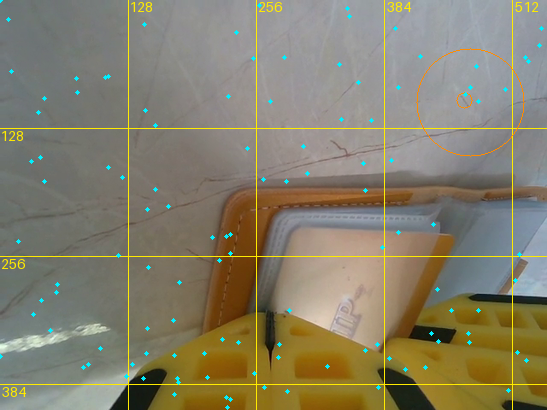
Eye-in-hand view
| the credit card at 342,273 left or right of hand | Right. |
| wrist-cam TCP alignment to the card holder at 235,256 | Left by 0.3 inches, then up by 1.0 inches. |
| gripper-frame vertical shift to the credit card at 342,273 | Up by 0.5 inches. |
